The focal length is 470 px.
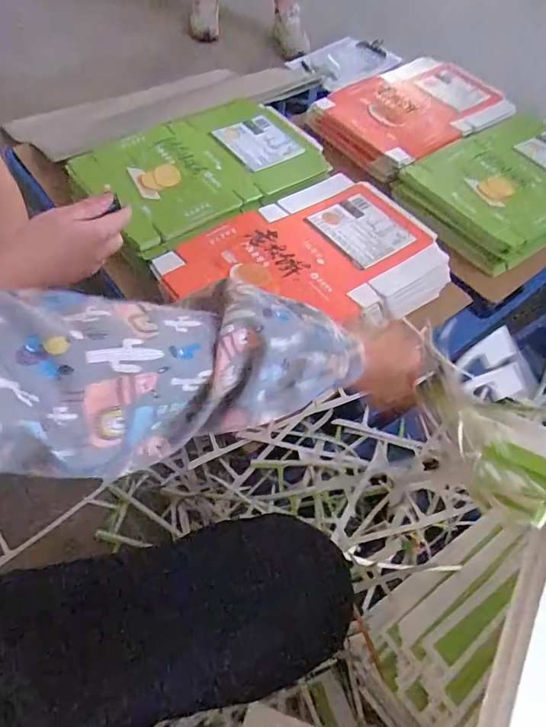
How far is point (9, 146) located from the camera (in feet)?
3.815

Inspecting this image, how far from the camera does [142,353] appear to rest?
28.2 centimetres

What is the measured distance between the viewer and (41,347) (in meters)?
0.253

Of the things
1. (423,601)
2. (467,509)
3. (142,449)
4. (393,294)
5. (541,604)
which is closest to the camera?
(541,604)

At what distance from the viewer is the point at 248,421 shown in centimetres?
35.4

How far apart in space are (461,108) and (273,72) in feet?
1.667

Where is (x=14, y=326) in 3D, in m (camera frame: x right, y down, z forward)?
(-0.139, -0.020, 0.252)

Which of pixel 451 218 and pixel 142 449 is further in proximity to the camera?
pixel 451 218

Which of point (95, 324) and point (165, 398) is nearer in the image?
point (95, 324)

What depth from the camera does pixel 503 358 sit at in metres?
0.526

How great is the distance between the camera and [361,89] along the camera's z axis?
113.4 cm

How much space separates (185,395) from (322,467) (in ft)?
1.379

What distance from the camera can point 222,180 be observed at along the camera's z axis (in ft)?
2.996

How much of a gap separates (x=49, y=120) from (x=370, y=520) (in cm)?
150.7

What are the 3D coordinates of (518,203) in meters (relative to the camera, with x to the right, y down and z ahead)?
(0.499, -0.324, 0.953)

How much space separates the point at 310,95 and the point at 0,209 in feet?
3.198

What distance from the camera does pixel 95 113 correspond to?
136.9cm

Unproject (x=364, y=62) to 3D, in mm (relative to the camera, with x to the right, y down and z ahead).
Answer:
(266, -881, 1372)

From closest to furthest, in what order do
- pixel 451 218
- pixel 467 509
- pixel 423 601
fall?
pixel 423 601 < pixel 467 509 < pixel 451 218

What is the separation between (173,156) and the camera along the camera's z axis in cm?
95.0

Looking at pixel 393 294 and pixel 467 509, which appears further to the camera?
pixel 393 294

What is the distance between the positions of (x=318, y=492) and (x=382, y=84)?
999mm

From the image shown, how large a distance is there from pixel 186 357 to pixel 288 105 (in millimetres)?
1203
